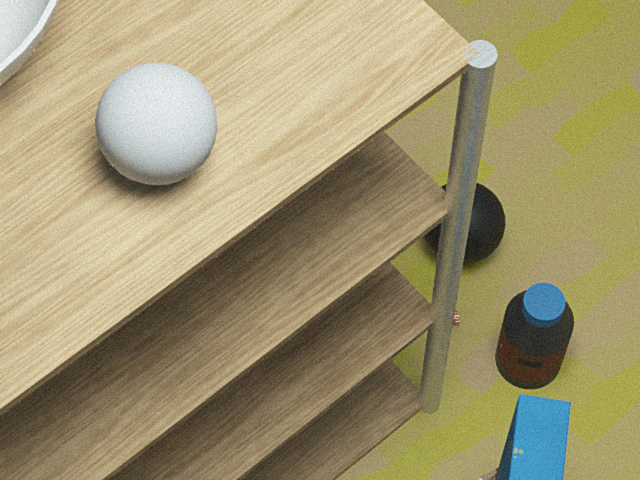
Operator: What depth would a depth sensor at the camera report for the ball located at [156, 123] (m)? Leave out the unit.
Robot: 0.701
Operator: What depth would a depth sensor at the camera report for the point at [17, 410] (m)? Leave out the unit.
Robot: 0.862
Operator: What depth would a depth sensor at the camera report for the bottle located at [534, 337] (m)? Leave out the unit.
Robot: 1.137
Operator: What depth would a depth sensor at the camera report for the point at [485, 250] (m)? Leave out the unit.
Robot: 1.218
